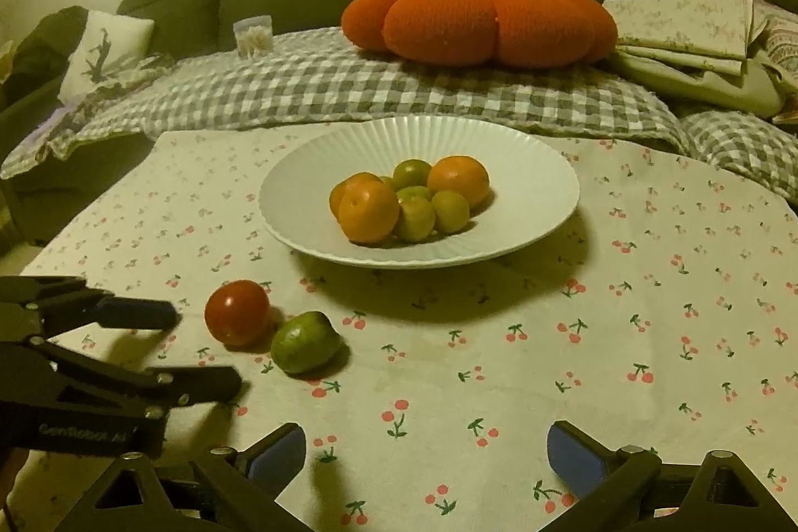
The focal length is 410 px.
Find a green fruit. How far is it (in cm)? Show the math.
Pixel: (305, 343)
Edges: (275, 364), (331, 324)
Size in pixels = √((331 − 275)² + (364 − 324)²) = 69 px
True size ≈ 3.3 cm
Distance from the camera = focal length × true size ÷ size in pixels = 410 × 3.3 ÷ 69 = 19.6 cm
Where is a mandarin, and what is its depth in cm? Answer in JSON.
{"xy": [461, 174], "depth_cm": 25.7}
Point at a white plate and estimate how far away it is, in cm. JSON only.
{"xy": [535, 187], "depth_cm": 26.2}
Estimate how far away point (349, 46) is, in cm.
49.6
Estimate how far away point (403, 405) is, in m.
0.182
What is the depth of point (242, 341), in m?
0.198
